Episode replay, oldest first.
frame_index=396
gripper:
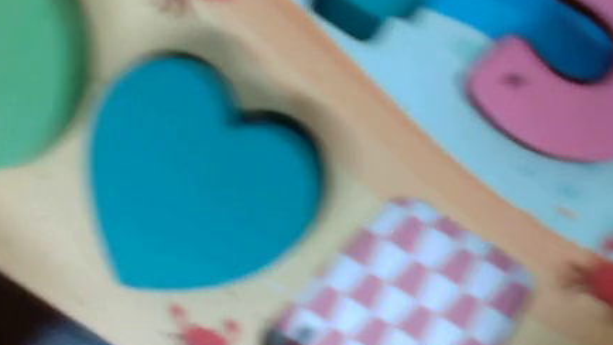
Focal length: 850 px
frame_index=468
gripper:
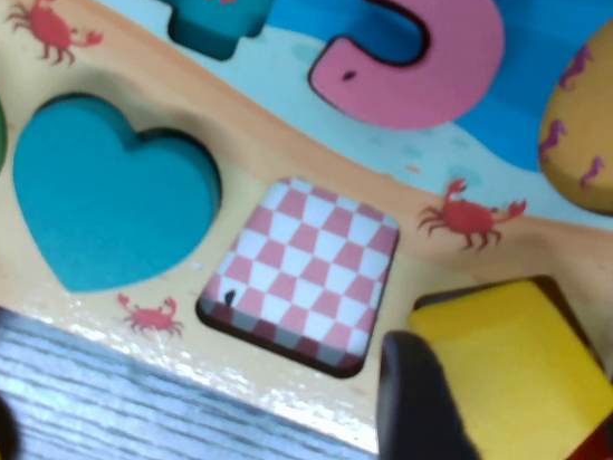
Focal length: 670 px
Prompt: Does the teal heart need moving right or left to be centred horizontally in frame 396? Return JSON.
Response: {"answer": "right"}

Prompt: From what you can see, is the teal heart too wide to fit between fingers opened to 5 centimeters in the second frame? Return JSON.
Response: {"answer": false}

